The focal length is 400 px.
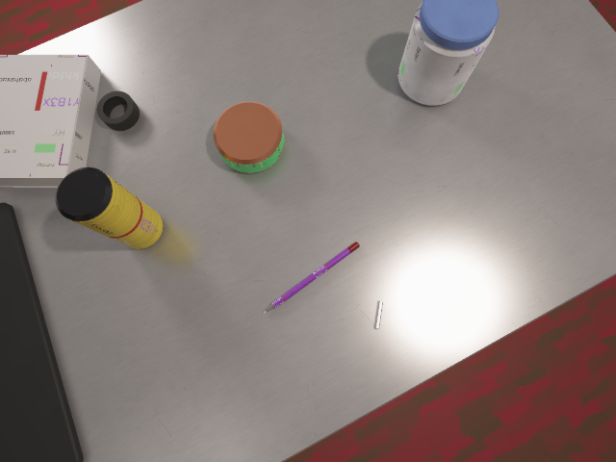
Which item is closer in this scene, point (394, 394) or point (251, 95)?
point (394, 394)

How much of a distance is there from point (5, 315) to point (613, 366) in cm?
127.1

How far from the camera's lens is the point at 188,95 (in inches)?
21.36

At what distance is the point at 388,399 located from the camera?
443mm

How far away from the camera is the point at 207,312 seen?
47.1 cm

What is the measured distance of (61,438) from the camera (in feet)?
1.414

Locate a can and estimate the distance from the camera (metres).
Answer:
(249, 137), 0.486 metres

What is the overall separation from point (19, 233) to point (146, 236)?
0.175m

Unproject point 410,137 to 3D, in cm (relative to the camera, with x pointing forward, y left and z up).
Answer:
(51.9, -13.2, 12.1)

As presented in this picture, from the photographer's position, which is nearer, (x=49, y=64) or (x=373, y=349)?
(x=373, y=349)

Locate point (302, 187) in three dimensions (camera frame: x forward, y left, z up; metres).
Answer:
(0.506, 0.007, 0.055)

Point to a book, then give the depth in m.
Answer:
[45, 116], 0.503 m

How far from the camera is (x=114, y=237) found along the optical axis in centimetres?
42.7

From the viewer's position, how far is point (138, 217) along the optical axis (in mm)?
427

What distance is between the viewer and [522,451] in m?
0.973

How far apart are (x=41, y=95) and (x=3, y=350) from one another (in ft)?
1.024

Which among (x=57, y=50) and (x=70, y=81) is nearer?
(x=70, y=81)

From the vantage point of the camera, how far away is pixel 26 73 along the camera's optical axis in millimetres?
519

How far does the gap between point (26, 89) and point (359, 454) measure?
0.990 m

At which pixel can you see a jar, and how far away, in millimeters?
(445, 47), 428 millimeters
